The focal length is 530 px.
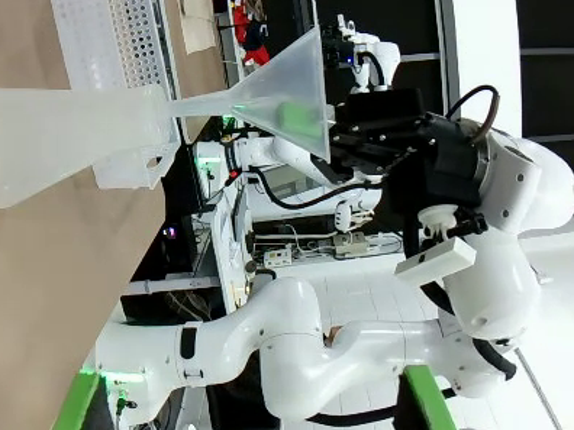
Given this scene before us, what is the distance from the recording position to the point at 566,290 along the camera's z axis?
3964 mm

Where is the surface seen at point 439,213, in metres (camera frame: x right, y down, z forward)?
(0.126, -0.002, 0.420)

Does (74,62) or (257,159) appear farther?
(257,159)

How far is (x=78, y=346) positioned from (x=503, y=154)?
1.531 ft

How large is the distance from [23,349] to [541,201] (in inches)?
19.52

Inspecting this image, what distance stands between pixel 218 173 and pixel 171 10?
2.082 feet

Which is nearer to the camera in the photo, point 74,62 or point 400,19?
point 74,62

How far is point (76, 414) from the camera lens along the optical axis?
0.114 metres

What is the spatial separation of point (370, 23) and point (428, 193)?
413.0cm

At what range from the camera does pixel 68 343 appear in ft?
1.665

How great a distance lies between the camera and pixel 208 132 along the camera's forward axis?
224.1 centimetres

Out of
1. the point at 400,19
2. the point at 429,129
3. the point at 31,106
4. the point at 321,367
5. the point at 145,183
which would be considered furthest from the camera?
the point at 400,19

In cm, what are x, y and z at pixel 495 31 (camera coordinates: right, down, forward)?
(172.5, -152.2, 392.9)

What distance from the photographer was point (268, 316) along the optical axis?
862mm

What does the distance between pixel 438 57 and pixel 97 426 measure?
453.1 cm

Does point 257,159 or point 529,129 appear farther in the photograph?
point 529,129

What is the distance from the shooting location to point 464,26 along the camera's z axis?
153.71 inches

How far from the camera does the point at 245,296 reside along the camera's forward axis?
7.841 ft

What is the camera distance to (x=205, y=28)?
2342 millimetres

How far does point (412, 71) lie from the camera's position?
14.040 ft

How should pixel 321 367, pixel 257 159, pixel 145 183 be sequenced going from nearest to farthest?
pixel 145 183 < pixel 321 367 < pixel 257 159

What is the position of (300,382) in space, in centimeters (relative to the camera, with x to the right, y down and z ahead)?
(2.3, 26.4, 79.7)

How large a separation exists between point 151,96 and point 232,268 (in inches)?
73.31
